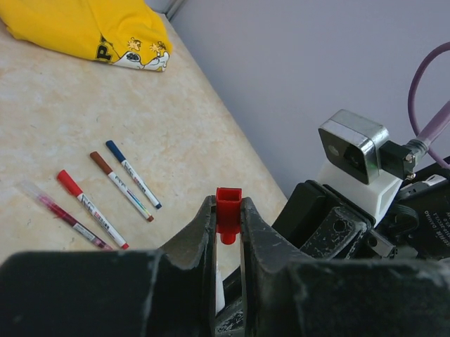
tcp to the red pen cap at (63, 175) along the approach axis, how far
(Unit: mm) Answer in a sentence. Along the gripper's pointing direction, the red pen cap at (63, 175) lies ahead of the fingertips by 149 mm.
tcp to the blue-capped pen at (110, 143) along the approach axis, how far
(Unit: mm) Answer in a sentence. Along the gripper's pointing direction, the blue-capped pen at (110, 143) lies ahead of the fingertips by 241 mm.
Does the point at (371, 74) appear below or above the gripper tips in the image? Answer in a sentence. In the image, the point at (371, 74) is above the gripper tips.
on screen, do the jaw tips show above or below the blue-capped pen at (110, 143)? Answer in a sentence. The jaw tips appear below the blue-capped pen at (110, 143) in the photo.
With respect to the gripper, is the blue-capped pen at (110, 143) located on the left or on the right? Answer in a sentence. For alignment with the blue-capped pen at (110, 143), the direction of travel is left.
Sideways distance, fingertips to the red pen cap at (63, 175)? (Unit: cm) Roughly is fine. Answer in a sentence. The side offset from the fingertips to the red pen cap at (63, 175) works out to 23 cm to the left.
